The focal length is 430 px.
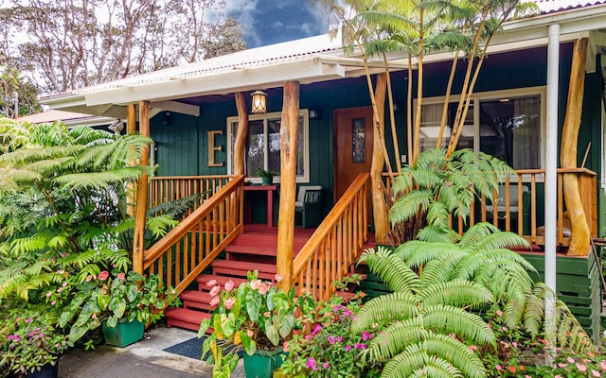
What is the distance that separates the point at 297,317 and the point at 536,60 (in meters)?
4.05

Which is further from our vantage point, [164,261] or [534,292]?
[164,261]

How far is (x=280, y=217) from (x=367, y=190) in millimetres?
1362

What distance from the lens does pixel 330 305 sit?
362 cm

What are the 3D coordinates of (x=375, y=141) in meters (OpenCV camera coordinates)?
(0.79, -0.52, 4.64)

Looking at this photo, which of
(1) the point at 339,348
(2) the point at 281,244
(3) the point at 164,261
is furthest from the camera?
(3) the point at 164,261

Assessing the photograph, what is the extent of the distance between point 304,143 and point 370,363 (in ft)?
14.2

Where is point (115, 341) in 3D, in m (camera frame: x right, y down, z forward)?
(-1.94, 1.58, 4.41)

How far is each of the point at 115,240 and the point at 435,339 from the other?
381 cm

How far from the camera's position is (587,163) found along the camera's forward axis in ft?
16.6

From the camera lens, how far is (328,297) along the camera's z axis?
4.28 m

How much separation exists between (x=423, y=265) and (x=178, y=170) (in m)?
5.76

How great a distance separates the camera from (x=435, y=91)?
233 inches

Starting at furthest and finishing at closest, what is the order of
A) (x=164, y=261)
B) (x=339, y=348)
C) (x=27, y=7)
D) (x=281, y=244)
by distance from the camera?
(x=27, y=7), (x=164, y=261), (x=281, y=244), (x=339, y=348)

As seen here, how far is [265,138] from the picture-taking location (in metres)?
7.40

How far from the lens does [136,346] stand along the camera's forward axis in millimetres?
4406

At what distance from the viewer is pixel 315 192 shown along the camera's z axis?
6.70m

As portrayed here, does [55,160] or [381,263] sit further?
[55,160]

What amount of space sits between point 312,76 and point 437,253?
189cm

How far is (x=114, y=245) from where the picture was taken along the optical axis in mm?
4992

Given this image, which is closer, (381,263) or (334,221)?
(381,263)

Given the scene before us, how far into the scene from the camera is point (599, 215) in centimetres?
521

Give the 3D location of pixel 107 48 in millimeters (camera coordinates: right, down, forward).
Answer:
(-9601, -6904, 21000)
